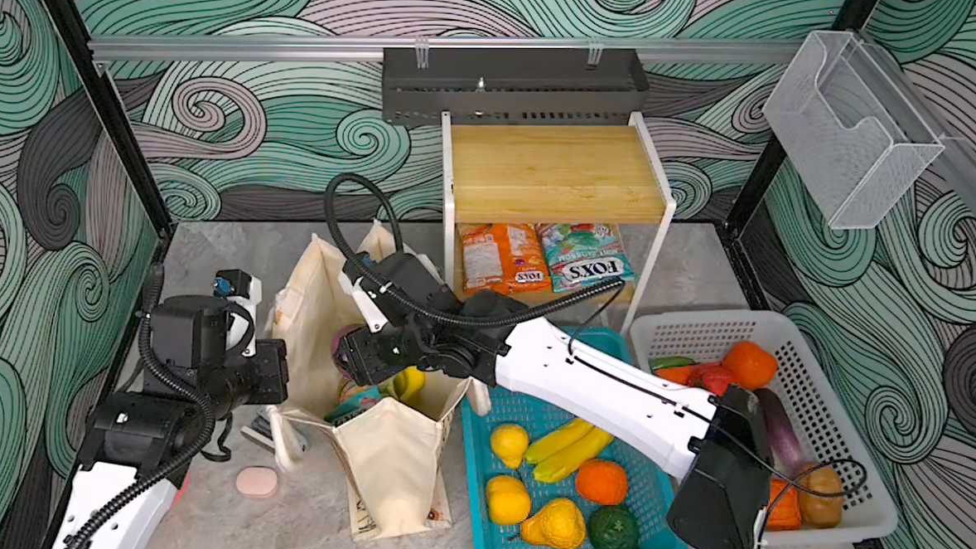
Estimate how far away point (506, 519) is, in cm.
82.1
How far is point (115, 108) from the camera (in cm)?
104.5
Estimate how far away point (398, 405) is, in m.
0.661
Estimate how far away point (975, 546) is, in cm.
74.7
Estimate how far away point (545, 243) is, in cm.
95.8
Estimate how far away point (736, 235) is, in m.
1.271
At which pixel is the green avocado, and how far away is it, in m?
(612, 532), 0.790 m
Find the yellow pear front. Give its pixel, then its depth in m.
(560, 524), 0.794 m
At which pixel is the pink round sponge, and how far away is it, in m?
(249, 482), 0.875 m
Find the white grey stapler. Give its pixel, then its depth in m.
(258, 429), 0.924 m
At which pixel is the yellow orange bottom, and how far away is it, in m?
(508, 502), 0.820 m
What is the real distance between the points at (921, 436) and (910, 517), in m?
0.118
